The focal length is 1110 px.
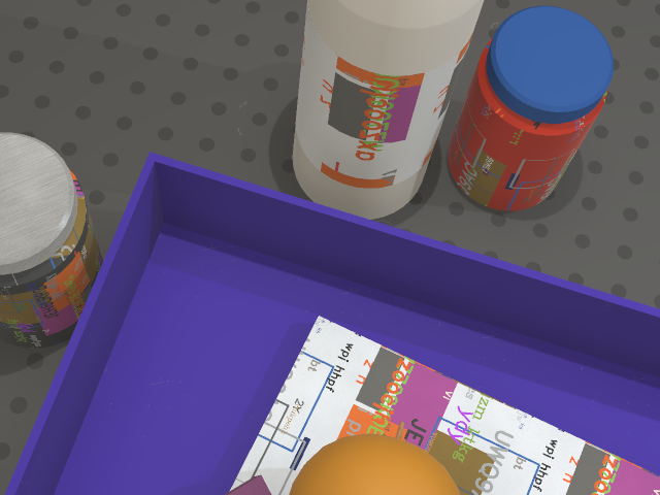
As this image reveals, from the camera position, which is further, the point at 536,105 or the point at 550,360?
the point at 550,360

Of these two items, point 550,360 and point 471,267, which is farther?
point 550,360

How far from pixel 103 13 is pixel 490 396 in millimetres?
317

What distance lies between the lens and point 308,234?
22.07 inches

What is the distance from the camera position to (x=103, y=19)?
65.5cm

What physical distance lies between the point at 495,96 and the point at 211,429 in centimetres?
21.8

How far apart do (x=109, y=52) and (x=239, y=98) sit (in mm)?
81

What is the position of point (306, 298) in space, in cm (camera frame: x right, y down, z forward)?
(-1.2, 2.7, 59.2)

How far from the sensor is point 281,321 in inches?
23.08

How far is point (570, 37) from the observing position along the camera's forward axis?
53.9 cm

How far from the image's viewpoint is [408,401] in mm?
562

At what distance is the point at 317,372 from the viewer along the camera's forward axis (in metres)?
0.564

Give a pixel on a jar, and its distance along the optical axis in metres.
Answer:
[529, 106], 0.525 metres

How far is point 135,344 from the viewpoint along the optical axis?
575mm

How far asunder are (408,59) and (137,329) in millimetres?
212

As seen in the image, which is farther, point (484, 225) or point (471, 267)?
point (484, 225)

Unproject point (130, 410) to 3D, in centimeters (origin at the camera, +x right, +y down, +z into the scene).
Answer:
(-10.1, 8.3, 56.1)

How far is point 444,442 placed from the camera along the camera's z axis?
0.555m
